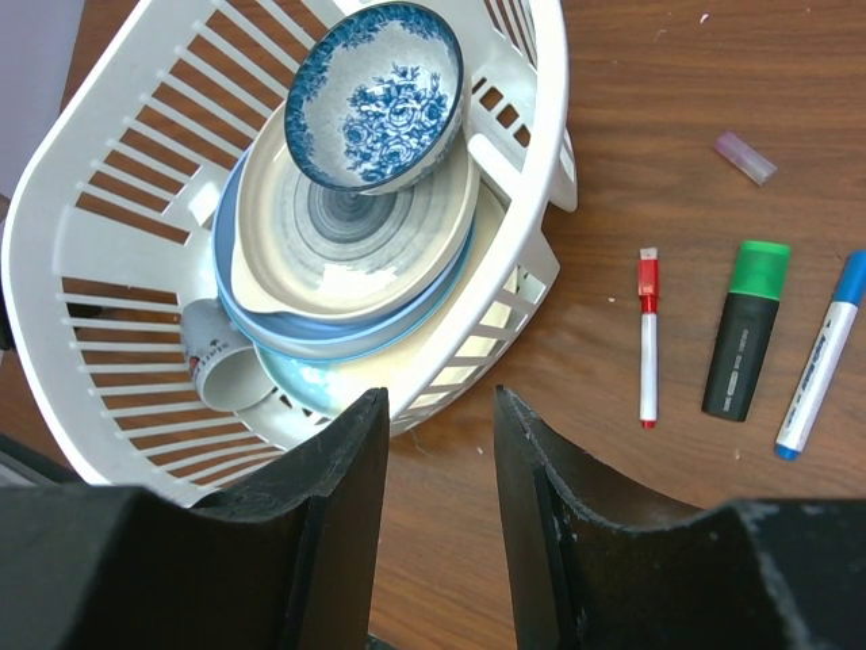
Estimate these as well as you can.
Input: Where should a robot be, left or right of the cap at <762, 260>, to pull it away from the side edge of the picture it's nearest?
(A) right (B) left
Output: B
Input: Does the right half of the photo contain more or less of the cap at <762, 260> than the left half?
(A) more (B) less
Output: A
